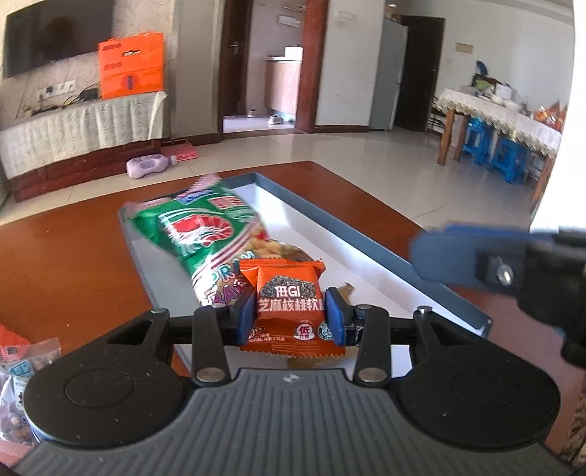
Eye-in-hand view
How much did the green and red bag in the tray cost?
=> I can't tell the bag's price from the photo.
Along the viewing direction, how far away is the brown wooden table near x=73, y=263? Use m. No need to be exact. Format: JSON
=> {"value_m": 0.2}
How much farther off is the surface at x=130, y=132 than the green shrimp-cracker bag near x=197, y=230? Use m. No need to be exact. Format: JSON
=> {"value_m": 1.2}
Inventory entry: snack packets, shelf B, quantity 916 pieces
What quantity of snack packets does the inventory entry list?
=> The entry lists 916 pieces.
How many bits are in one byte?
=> Eight bits
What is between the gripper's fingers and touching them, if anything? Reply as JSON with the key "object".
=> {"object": "orange packet"}
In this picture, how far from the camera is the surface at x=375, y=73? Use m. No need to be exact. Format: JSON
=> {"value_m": 2.7}
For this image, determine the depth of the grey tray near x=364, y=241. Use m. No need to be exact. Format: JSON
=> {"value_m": 0.2}
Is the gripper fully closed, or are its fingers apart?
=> Its fingers are apart, with a gap between them.
